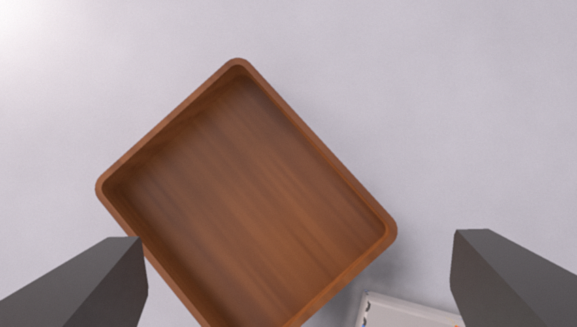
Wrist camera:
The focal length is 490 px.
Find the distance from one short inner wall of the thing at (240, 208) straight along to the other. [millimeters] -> 89
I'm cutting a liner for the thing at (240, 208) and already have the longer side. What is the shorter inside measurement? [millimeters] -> 75
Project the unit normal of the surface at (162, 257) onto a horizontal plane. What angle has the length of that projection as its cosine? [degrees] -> 0
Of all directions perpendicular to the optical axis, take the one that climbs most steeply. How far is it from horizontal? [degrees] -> 8
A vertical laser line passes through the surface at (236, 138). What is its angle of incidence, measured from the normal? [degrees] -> 0
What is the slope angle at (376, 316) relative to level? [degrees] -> 0
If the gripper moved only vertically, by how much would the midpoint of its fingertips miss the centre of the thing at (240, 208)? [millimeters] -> 31
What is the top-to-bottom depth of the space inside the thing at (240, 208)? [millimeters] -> 18
